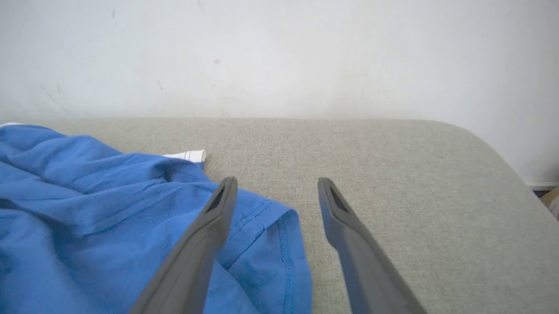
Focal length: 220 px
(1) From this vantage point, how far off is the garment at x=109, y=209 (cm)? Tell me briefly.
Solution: Around 17.0 cm.
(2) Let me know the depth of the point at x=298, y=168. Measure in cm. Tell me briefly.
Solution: 24.8 cm from the camera.
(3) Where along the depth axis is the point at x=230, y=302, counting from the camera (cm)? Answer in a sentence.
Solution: It's about 13.2 cm away.
